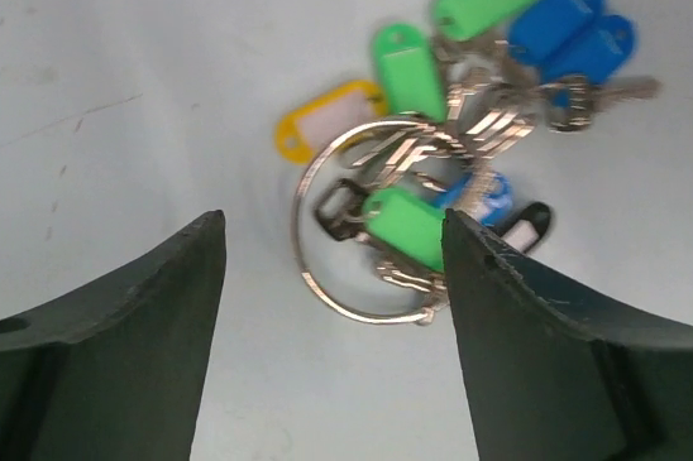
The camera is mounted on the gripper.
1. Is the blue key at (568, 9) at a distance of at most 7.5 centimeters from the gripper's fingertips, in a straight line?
no
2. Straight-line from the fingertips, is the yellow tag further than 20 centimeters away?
no
